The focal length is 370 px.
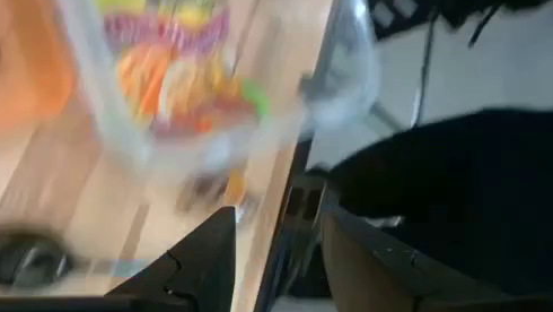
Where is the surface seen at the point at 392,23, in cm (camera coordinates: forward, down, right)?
(64.8, -23.0, 19.9)

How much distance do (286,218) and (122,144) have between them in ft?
0.803

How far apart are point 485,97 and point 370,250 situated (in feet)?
9.977

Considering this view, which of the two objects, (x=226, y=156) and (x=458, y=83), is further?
(x=458, y=83)

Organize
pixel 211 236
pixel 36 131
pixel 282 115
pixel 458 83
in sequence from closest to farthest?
pixel 211 236 → pixel 282 115 → pixel 36 131 → pixel 458 83

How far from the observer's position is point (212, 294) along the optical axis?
6.8 cm

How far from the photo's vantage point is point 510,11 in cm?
58.8

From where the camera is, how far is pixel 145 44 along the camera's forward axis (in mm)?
209

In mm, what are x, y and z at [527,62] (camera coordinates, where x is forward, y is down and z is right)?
(3239, -791, 2126)

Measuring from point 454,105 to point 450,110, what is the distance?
2.52 inches

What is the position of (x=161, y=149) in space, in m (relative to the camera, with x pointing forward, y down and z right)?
(0.149, -0.003, -0.048)

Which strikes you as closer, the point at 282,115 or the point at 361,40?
the point at 282,115

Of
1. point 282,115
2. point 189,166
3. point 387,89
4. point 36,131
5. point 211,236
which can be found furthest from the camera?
point 387,89

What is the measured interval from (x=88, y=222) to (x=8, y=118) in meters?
0.090

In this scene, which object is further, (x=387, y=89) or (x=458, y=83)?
(x=458, y=83)

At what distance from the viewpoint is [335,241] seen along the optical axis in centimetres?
9.3

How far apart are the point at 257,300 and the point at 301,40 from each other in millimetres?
286

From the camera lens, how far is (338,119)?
0.223m

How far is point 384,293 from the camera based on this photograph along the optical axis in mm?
70

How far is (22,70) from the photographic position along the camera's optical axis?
0.786 ft

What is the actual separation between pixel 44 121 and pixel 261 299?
24.6 cm

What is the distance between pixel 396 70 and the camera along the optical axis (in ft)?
6.527

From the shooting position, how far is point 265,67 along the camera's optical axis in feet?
1.265
